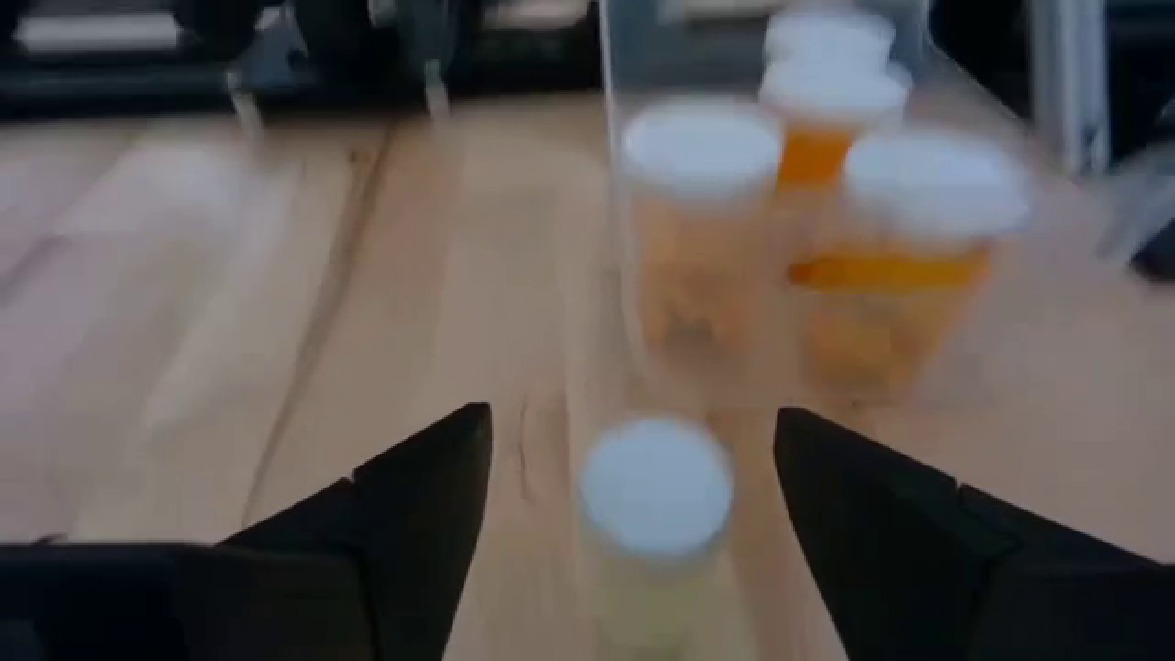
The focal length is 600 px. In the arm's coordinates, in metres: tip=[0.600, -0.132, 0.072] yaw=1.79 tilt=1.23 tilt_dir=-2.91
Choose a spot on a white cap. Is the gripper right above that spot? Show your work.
White cap: pixel (654, 476)
Spot straight below the gripper: (646, 439)
Error right in the image: about 0.001 m
Error up in the image: about -0.008 m
Image right, in the arm's axes = (cos(yaw), sin(yaw)) = (cos(1.79), sin(1.79)) = (-0.217, 0.976)
Image up, in the arm's axes = (-sin(yaw), cos(yaw)) = (-0.976, -0.217)
Move = error right * image right + error up * image up = 0.001 * (-0.217, 0.976) + (-0.008) * (-0.976, -0.217) = (0.008, 0.003) m
New position = tip + move = (0.600, -0.132) + (0.008, 0.003) = (0.608, -0.129) m
Length of the move = sqrt(0.008^2 + 0.003^2) = 0.009 m
Lined up (within 0.02 m)? 0.009 < 0.02, so yes
